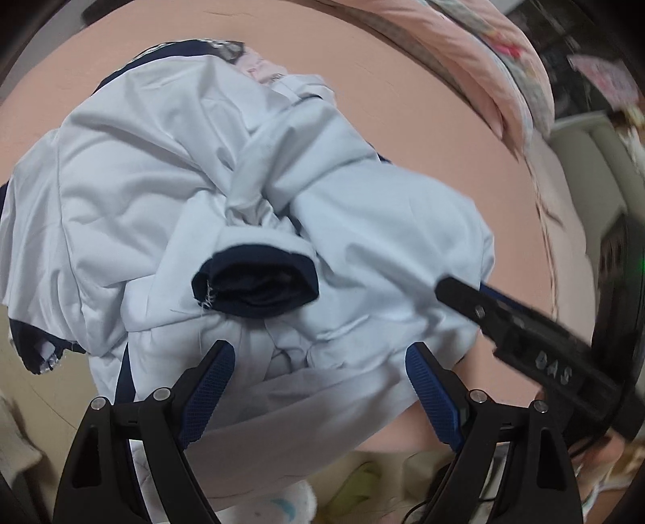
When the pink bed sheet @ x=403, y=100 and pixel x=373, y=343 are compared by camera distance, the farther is the pink bed sheet @ x=403, y=100.
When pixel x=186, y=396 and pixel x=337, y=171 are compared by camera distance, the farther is pixel x=337, y=171.
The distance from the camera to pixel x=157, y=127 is 12.1 centimeters.
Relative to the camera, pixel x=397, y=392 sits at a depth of 14.4 centimeters.
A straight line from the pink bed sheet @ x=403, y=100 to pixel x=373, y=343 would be 44.7 centimeters long.
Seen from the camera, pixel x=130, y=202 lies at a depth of 12.2 centimeters.
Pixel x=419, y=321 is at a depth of 15.6 centimeters.
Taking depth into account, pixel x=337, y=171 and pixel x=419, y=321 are 11.5 centimeters apart.
